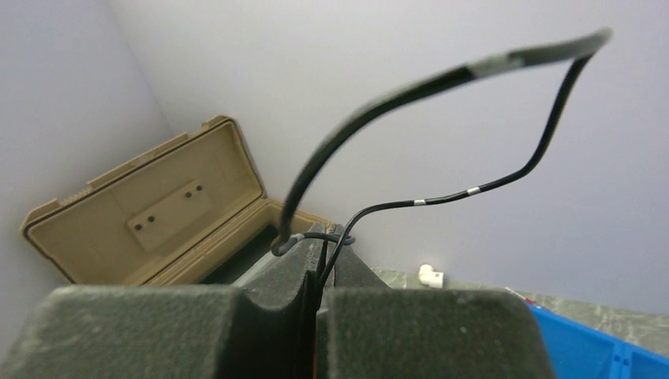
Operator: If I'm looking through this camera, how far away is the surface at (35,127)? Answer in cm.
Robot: About 59.8 cm from the camera.
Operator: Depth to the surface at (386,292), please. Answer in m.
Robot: Somewhere near 0.033 m.
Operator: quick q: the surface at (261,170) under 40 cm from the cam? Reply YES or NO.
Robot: NO
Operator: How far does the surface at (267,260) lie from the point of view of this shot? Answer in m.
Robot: Approximately 0.776 m.
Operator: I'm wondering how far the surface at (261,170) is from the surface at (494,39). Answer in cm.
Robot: They're about 59.5 cm apart.
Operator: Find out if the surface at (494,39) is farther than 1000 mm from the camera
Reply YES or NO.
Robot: NO
